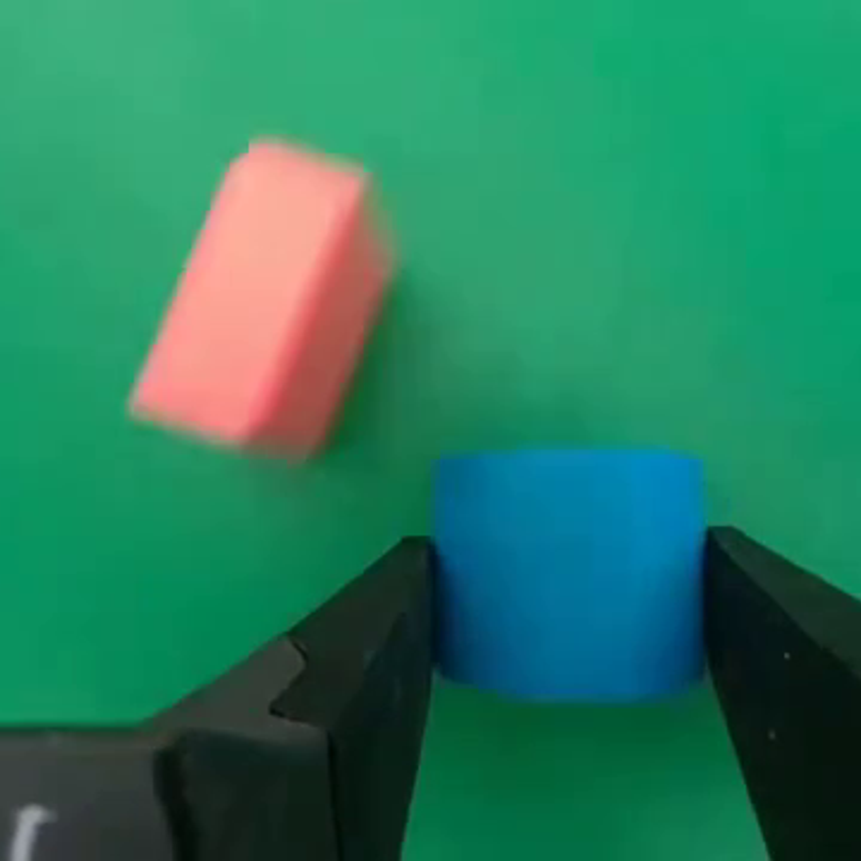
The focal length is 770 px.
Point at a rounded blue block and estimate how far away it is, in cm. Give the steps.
Position in the image: (565, 570)
Opposite edges: (441, 576), (701, 576)
Size in the image = 701 - 441 = 260 px
Physical size ≈ 3.2 cm
Depth = focal length × physical size / size in the image = 770 × 3.2 / 260 = 9.5 cm
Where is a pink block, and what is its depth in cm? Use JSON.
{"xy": [261, 292], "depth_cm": 8.5}
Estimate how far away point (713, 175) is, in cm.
11.9
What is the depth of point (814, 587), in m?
0.08
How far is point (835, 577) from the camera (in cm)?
11.9
